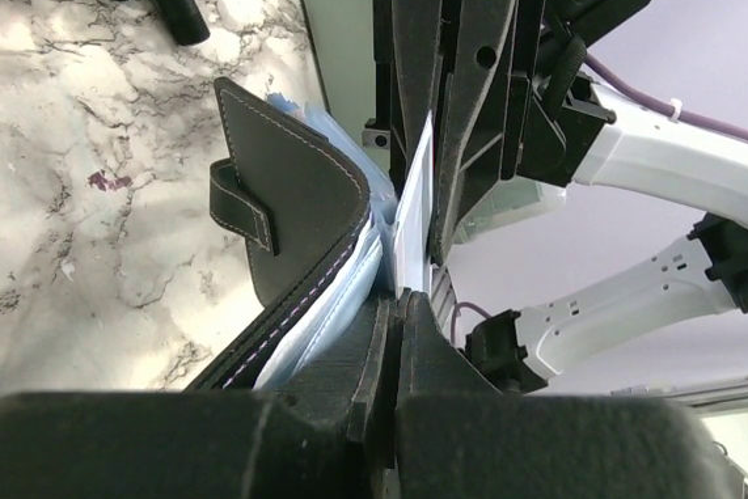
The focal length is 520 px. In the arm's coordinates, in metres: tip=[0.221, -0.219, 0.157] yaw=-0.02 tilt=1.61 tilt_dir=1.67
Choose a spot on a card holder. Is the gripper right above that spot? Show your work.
Card holder: at (286, 191)
Going straight down, the gripper lands at: (23, 395)
Error right in the image ≈ -0.033 m (measured in the arm's xy plane; from this camera angle, the point appears right of the landing spot)
Error up in the image ≈ 0.025 m
Image right, in the arm's axes = (cos(yaw), sin(yaw)) = (cos(-0.02), sin(-0.02)) = (1.000, -0.020)
Image up, in the arm's axes = (-sin(yaw), cos(yaw)) = (0.020, 1.000)
Move = error right * image right + error up * image up = -0.033 * (1.000, -0.020) + 0.025 * (0.020, 1.000) = (-0.033, 0.026) m
Goal = tip + move = (0.221, -0.219) + (-0.033, 0.026) = (0.188, -0.193) m
Distance to move = sqrt((-0.033)^2 + 0.026^2) = 0.042 m
Lined up (within 0.02 m)? 0.042 >= 0.02, so no
